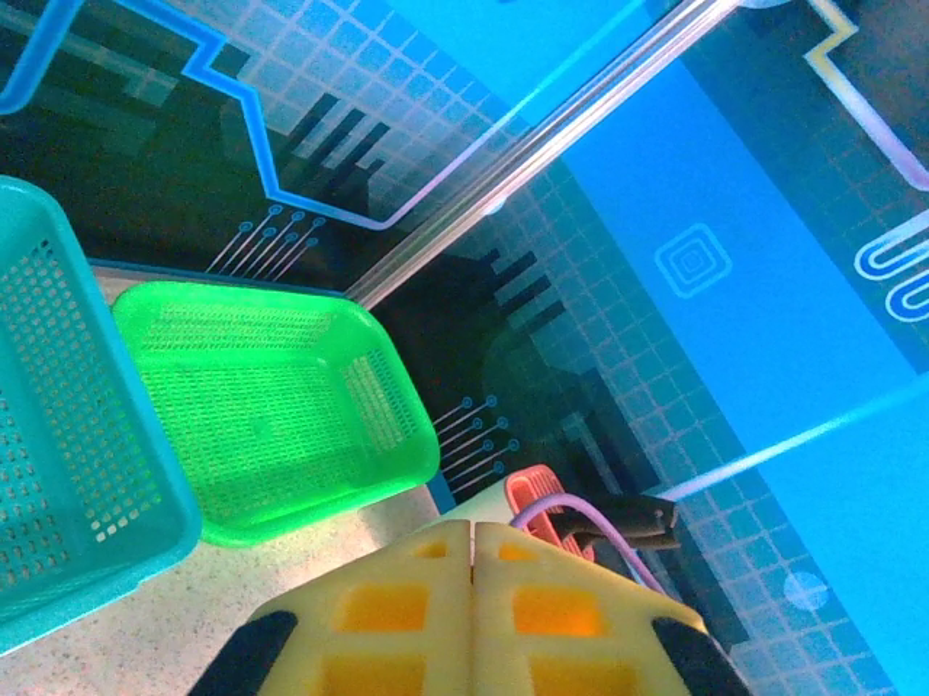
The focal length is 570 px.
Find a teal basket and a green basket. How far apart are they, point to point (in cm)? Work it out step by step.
Teal basket: at (97, 508), depth: about 45.2 cm
Green basket: at (288, 405), depth: about 70.5 cm
Difference in the image plane: about 9.5 cm
Depth difference = 70.5 - 45.2 = 25.3 cm
Straight-line distance = sqrt(difference in the image plane^2 + depth difference^2) = sqrt(9.5^2 + 25.3^2) = 27.0 cm
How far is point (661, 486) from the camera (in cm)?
72.5
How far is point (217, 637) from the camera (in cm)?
49.8
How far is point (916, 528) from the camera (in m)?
0.586
